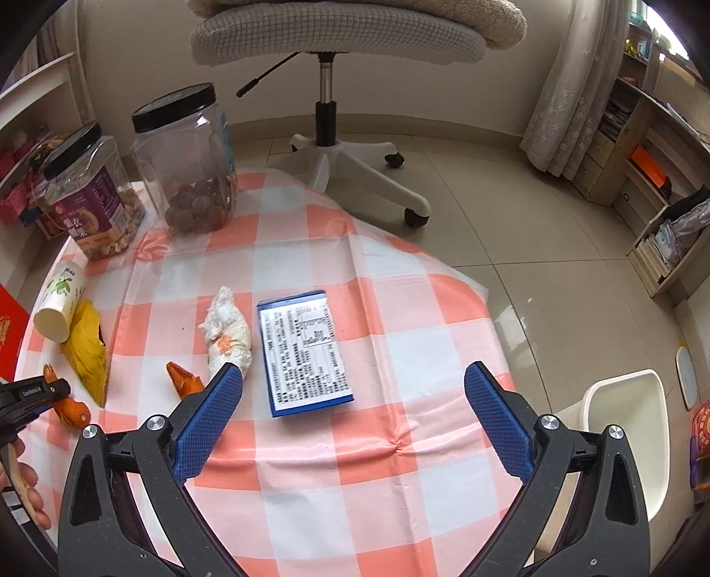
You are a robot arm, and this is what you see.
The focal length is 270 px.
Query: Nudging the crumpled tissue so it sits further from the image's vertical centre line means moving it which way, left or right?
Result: left
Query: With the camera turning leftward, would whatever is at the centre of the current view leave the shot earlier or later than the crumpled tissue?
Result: earlier
